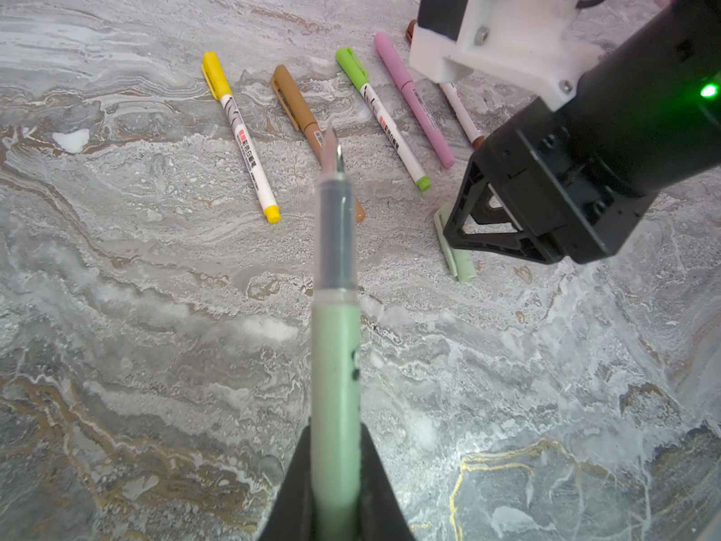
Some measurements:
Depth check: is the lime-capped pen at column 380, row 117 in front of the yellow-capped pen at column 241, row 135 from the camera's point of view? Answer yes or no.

no

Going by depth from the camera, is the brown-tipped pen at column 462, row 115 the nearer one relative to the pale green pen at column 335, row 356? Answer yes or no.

no

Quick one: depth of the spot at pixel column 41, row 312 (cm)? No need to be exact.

Roughly 16 centimeters from the viewpoint.

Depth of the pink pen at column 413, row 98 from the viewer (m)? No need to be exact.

It's roughly 0.27 meters from the lens.

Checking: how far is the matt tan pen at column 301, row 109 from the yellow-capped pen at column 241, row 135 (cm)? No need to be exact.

It comes to 5 centimeters.

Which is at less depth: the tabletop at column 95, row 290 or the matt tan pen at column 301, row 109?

The tabletop is nearer.

